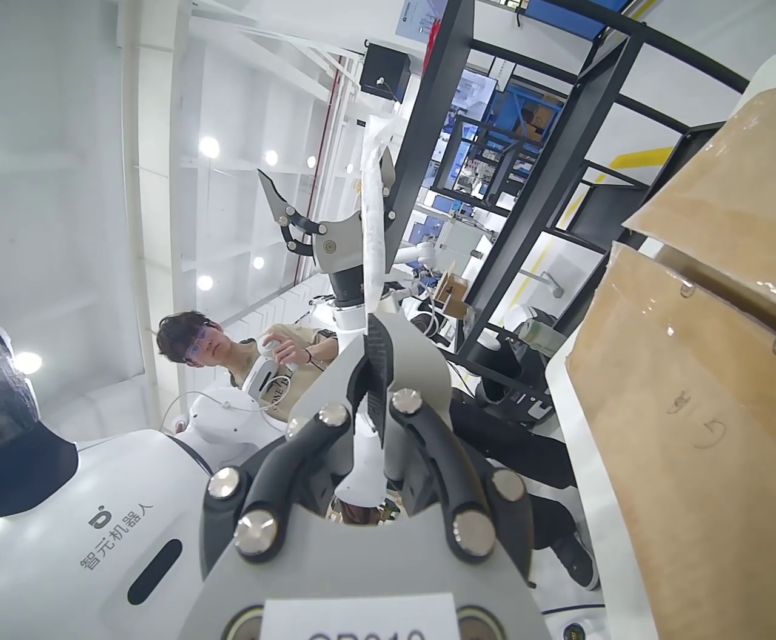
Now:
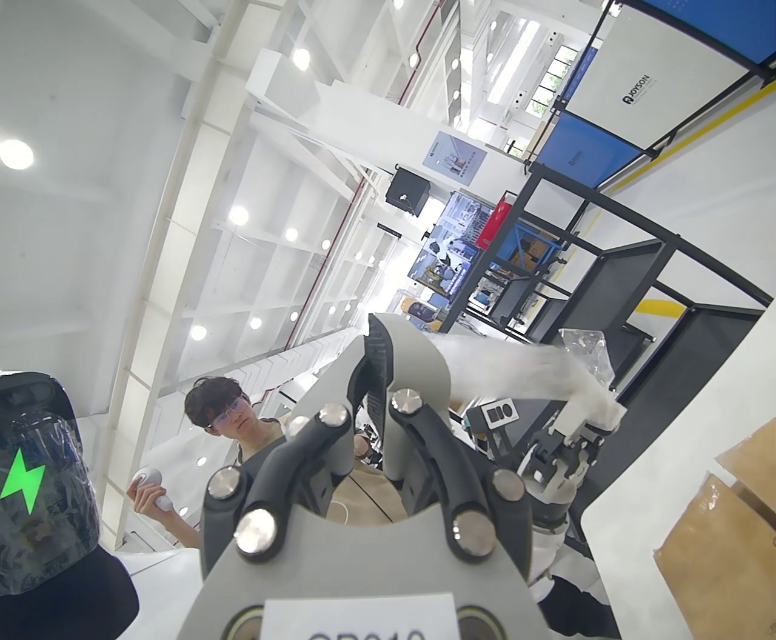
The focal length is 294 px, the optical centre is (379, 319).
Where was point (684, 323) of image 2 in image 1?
[677, 157]
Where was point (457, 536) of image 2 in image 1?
on the gripper
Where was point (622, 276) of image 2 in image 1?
[588, 97]
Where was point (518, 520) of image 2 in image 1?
on the gripper
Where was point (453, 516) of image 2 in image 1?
on the gripper
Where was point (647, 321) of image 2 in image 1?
[650, 174]
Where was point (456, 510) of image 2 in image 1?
on the gripper
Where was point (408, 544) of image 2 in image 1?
on the gripper
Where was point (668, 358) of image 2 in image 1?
hidden
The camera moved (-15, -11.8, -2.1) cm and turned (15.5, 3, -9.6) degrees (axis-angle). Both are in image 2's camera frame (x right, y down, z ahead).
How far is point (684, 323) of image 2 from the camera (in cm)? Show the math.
Same point in image 1: (677, 157)
Lens distortion: too large to triangulate
Depth by eye ~ 89.5 cm
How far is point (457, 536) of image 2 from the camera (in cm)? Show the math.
Same point in image 1: it moves with the camera, so can't triangulate
Depth by eye ~ 5.6 cm
